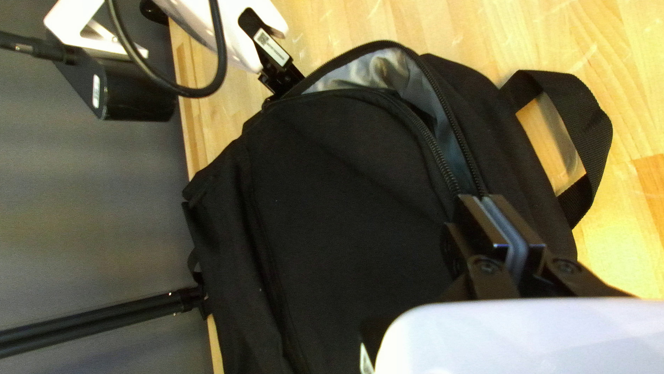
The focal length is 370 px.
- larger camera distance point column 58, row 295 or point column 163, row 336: Point column 163, row 336
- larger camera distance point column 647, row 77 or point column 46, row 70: Point column 46, row 70
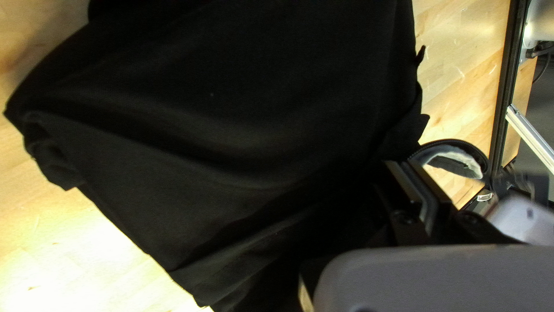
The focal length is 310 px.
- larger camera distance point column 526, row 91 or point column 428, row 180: Point column 526, row 91
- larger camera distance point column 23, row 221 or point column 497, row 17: Point column 497, row 17
